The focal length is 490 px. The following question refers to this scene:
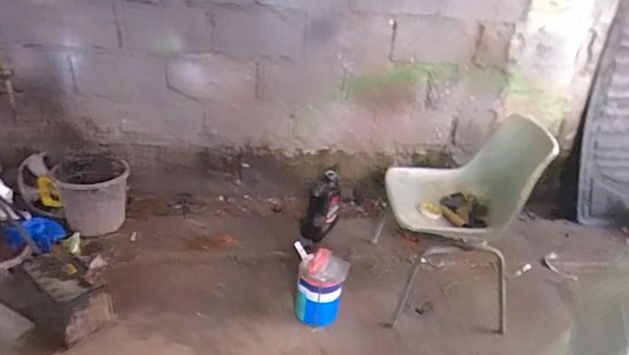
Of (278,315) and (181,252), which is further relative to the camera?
(181,252)

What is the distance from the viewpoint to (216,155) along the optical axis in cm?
238.5

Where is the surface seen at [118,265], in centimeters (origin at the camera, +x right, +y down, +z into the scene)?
(-78.7, 35.4, 196.9)

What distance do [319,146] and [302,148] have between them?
8.5 cm

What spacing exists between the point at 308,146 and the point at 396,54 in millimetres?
587

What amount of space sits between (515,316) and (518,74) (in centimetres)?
100.7

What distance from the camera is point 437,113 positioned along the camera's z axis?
2.253 metres

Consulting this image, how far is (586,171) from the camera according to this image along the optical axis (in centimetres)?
226.3

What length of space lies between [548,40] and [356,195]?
3.652 feet

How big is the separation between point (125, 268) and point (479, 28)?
1.736 metres

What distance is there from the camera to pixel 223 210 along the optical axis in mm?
2485

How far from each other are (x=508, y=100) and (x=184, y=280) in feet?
5.241

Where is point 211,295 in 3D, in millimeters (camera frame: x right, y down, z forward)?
(-424, 486, 2013)

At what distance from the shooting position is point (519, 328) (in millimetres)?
1853

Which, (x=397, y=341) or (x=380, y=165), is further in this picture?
(x=380, y=165)

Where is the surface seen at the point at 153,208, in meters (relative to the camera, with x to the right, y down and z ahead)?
(-0.783, 0.149, 2.386)

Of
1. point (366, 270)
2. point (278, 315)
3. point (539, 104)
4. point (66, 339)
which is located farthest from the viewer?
point (539, 104)

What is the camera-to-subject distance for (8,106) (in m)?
2.071

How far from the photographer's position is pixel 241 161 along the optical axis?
2.384 meters

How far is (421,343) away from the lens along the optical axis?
1.693 meters

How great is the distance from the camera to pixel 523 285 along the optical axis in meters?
1.995

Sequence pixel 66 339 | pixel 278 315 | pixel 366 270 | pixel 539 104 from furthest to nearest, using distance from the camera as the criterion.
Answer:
pixel 539 104
pixel 366 270
pixel 278 315
pixel 66 339

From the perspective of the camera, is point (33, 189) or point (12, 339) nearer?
point (12, 339)
